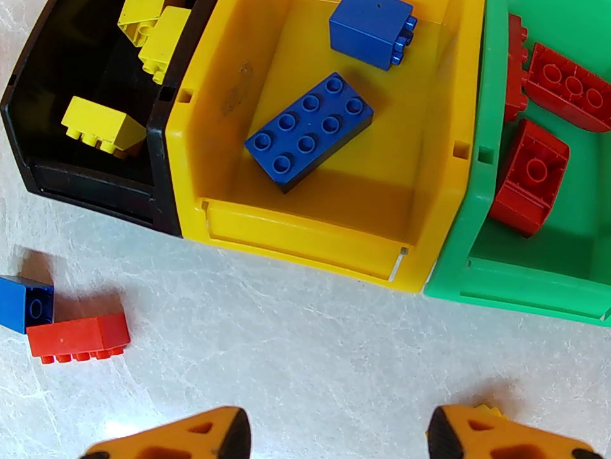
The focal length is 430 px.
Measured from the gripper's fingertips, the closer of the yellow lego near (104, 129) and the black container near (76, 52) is the yellow lego.
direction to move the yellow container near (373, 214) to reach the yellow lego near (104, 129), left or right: left
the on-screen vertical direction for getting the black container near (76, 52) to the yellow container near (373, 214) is down
